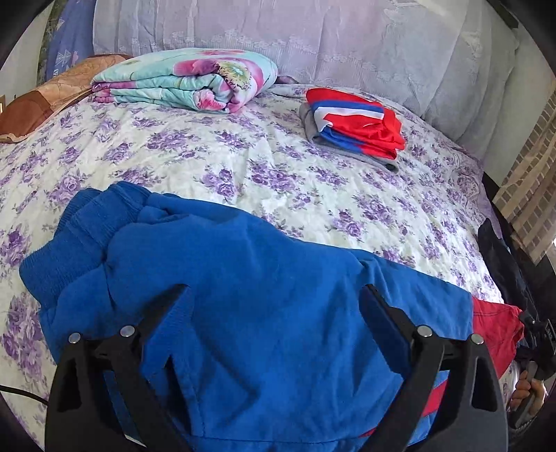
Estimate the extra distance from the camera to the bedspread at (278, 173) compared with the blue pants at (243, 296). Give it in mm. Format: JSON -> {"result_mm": 168}
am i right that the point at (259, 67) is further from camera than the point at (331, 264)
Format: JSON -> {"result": true}
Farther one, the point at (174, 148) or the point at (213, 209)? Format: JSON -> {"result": "point at (174, 148)"}
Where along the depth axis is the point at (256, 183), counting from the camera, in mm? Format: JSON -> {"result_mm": 250}
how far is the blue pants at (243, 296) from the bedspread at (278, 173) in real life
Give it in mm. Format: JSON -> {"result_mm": 204}
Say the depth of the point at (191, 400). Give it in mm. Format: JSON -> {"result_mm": 77}
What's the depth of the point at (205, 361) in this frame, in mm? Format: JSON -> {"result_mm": 94}
